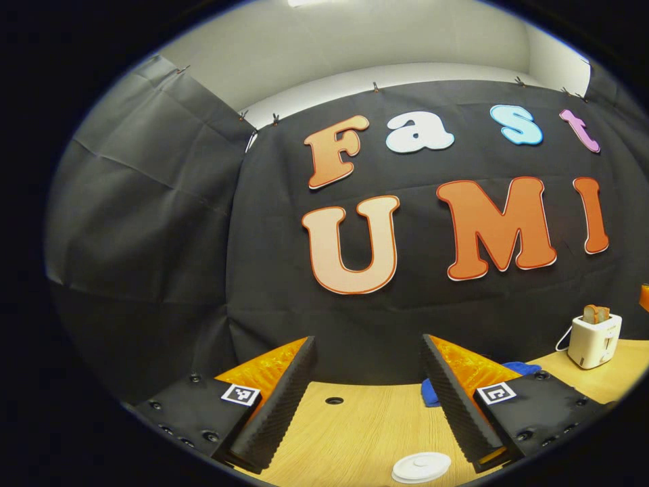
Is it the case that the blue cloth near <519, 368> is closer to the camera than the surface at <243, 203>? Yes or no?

yes

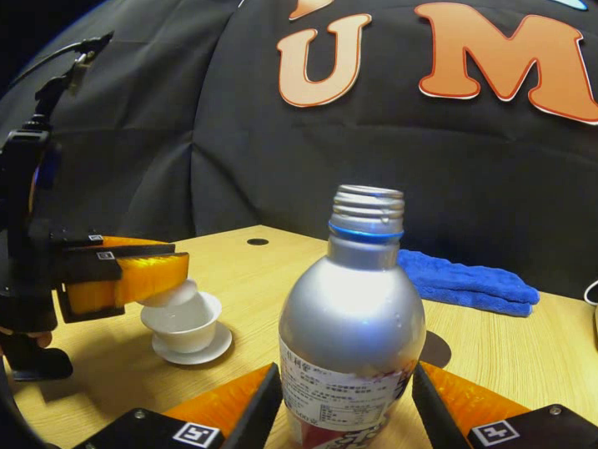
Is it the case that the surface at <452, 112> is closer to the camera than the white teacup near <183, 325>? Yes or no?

no

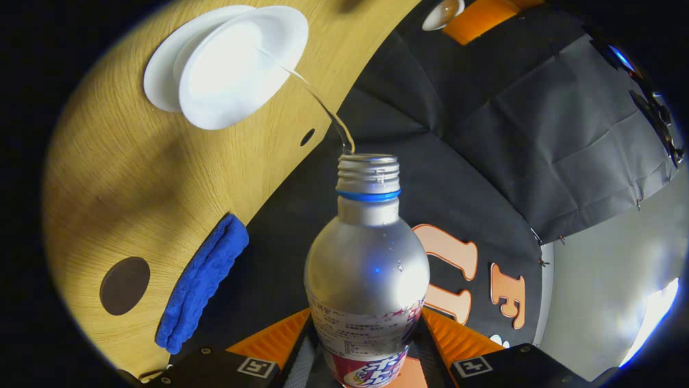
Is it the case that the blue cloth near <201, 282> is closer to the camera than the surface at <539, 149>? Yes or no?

yes

